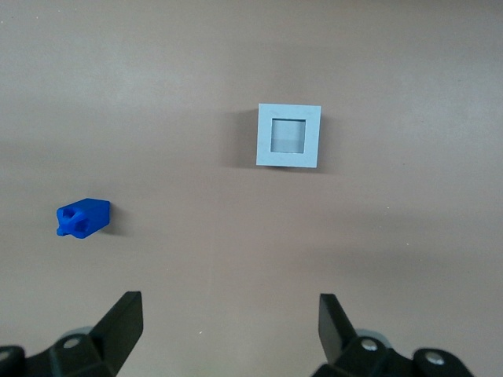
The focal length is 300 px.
- To put the block at 82,217 at the image centre by turning the camera, should the camera turn left or right? Format: JSON
- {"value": "left"}
- Numbering the items starting from the image's left edge, which gets number 1, the cube at 288,136 or the block at 82,217? Format: JSON
- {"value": "the block"}
